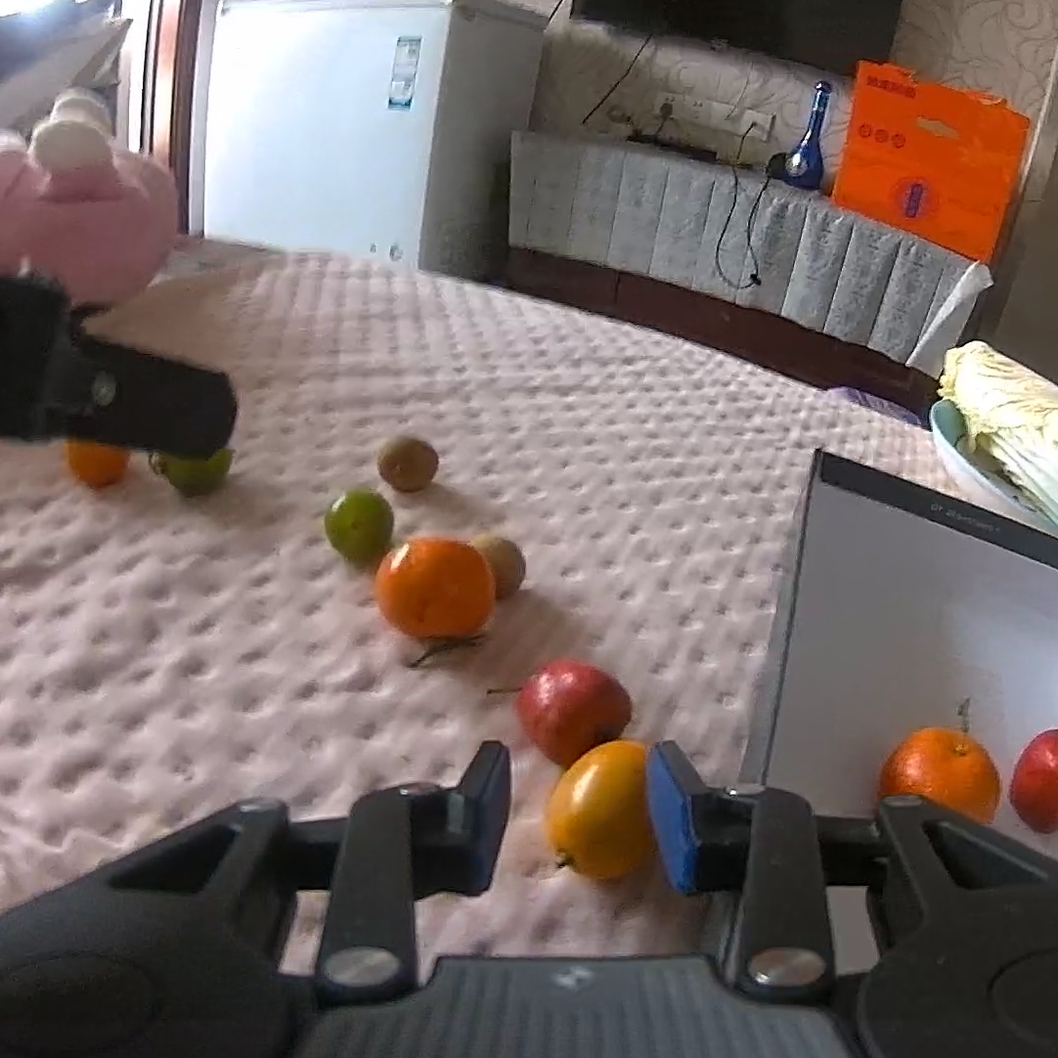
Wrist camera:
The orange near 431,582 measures four centimetres across.
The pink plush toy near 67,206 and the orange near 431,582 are forty centimetres apart.
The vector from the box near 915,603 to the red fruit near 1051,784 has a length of twelve centimetres.
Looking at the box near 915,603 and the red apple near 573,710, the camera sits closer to the red apple.
